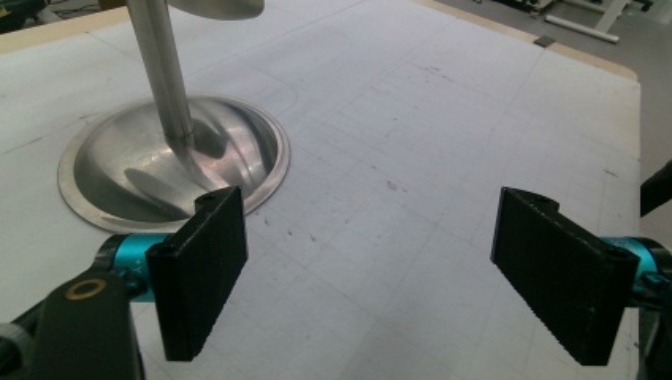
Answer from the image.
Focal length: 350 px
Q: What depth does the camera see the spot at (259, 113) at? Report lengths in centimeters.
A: It's about 27.9 cm away.
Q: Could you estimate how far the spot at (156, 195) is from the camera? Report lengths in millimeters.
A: It's about 210 mm away.
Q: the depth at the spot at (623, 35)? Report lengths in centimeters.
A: I'd say 223.6 cm.
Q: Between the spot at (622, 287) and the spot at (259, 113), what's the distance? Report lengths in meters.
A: ~0.257 m
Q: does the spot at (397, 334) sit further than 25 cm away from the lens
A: no
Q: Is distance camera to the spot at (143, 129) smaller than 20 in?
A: yes
